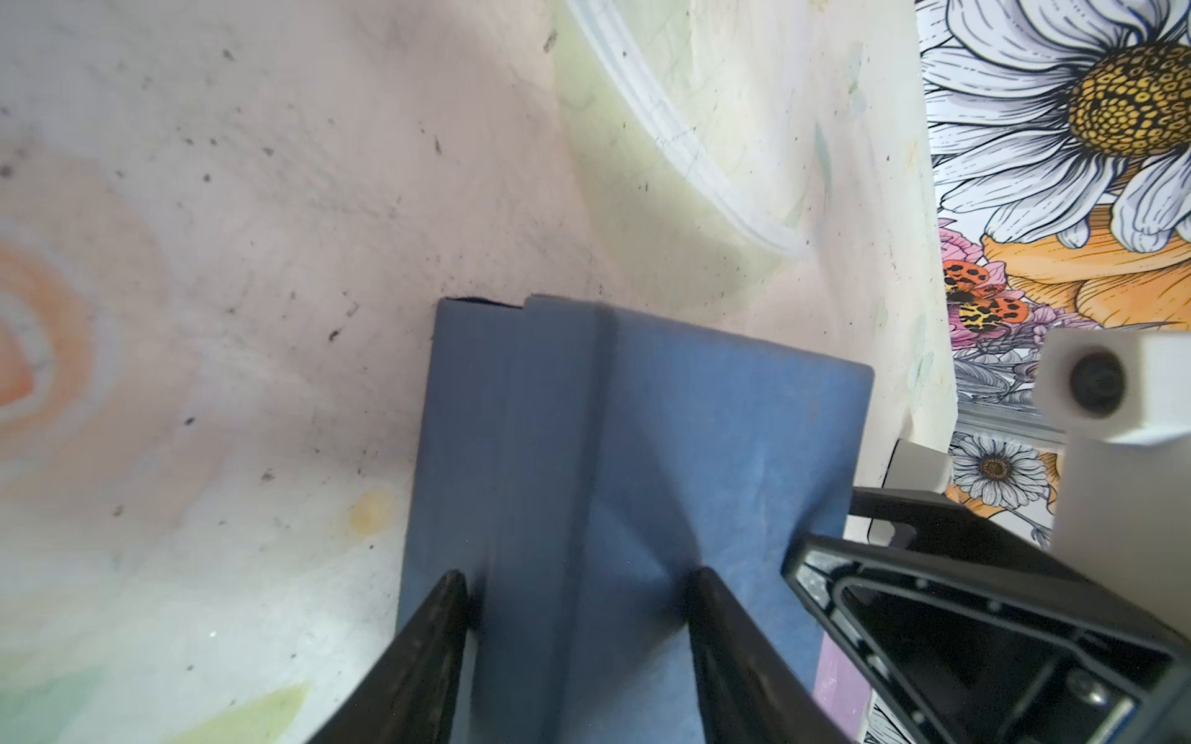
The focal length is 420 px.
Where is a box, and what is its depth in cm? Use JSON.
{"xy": [643, 438], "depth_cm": 7.7}
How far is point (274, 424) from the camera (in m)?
0.101
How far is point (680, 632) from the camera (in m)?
0.091
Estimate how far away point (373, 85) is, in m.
0.104
